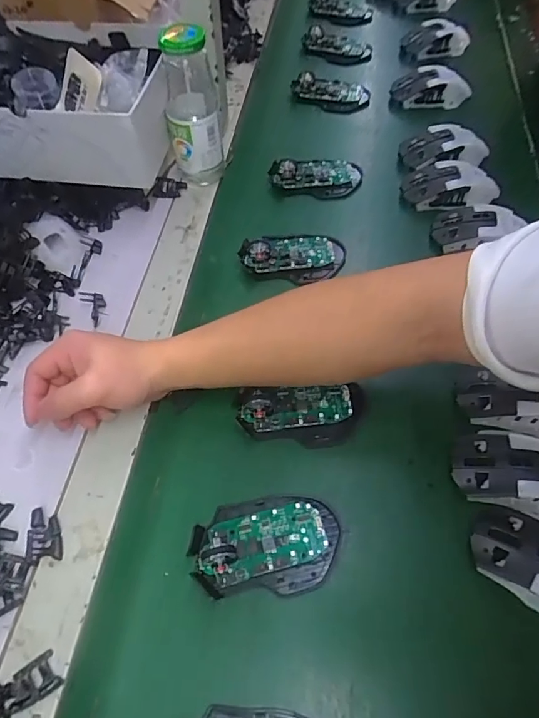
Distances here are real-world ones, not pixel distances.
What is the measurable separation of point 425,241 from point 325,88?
32.2 cm

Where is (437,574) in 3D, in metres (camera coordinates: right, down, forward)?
(0.166, 0.213, 0.462)

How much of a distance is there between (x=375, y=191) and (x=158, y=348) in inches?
14.07

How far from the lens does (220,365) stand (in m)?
0.386

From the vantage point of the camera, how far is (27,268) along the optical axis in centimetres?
50.2

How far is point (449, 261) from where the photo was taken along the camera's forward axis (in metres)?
0.333

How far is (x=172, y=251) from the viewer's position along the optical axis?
1.814 ft

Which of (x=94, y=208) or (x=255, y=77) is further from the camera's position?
(x=255, y=77)

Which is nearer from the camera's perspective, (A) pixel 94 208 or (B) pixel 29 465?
(B) pixel 29 465

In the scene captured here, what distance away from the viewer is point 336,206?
591 millimetres

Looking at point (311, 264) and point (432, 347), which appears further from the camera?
point (311, 264)

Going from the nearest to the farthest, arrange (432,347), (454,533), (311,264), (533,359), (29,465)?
(533,359) < (432,347) < (29,465) < (454,533) < (311,264)

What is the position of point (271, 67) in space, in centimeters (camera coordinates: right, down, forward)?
(0.3, -45.6, 75.0)

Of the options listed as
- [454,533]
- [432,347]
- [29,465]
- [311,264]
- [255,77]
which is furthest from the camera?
[255,77]

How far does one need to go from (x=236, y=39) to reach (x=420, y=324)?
69.6 cm

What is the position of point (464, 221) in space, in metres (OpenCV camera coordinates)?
(0.213, -0.149, 0.521)

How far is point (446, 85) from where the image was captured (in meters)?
0.665

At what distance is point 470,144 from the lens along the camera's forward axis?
59.4 cm

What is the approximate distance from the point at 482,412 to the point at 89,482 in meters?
0.344

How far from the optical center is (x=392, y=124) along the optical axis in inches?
25.98

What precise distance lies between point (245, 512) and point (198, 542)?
0.044 meters

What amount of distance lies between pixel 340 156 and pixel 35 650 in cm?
61.9

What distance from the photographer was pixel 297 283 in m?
0.528
